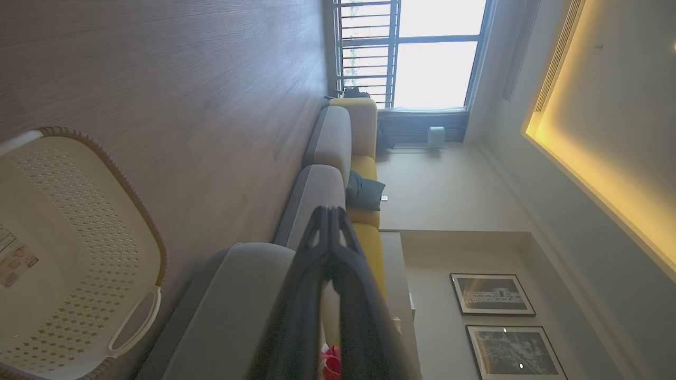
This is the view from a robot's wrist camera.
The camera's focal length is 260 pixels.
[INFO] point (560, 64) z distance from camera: 2.5 m
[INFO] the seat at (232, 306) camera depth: 0.6 m
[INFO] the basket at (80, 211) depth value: 0.4 m
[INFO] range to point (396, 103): 3.6 m
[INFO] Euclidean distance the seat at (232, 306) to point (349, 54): 3.5 m
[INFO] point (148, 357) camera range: 0.5 m
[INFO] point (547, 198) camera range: 2.4 m
